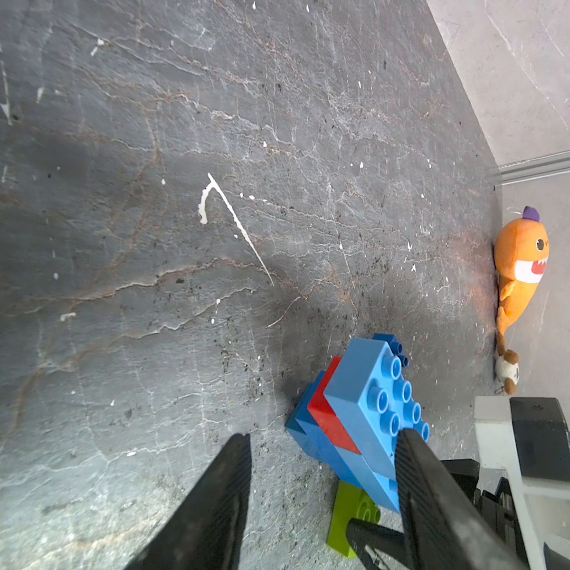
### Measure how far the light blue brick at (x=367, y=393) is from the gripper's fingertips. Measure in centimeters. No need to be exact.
4 centimetres.

